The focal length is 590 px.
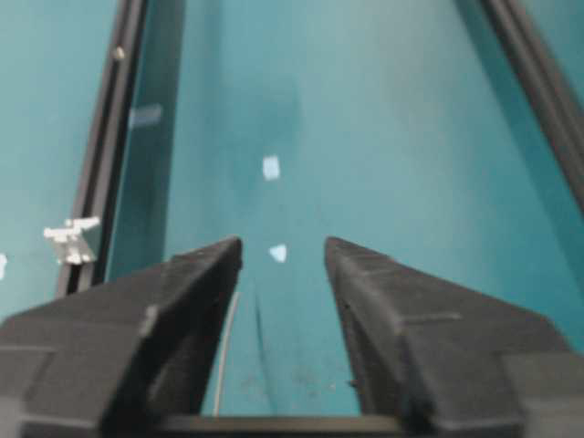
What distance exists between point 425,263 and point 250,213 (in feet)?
0.38

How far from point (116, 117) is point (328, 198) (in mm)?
154

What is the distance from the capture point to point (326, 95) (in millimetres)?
456

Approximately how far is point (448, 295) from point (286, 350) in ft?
0.81

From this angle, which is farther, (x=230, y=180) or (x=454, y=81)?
(x=454, y=81)

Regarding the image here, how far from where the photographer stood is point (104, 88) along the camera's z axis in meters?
0.41

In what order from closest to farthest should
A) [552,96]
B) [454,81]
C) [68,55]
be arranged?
[552,96] < [454,81] < [68,55]

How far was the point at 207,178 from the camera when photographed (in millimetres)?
411

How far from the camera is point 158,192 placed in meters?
0.41

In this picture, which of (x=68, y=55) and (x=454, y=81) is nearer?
(x=454, y=81)

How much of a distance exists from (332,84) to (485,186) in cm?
14.6

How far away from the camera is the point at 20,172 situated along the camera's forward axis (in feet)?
1.39

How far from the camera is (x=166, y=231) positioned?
385 millimetres

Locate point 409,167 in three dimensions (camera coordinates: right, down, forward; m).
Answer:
(0.083, -0.041, 0.407)

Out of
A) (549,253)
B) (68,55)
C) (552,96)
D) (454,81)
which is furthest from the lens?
(68,55)

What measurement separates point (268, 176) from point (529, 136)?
0.19 metres

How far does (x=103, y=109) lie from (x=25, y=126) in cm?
8.9

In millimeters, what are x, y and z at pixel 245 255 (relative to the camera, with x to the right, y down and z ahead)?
(-27, 18, 371)

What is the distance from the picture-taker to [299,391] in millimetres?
316

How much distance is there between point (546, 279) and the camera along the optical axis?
0.35 meters

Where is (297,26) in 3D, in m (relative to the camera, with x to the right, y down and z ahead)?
(0.007, -0.173, 0.509)

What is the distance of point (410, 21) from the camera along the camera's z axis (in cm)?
50.5
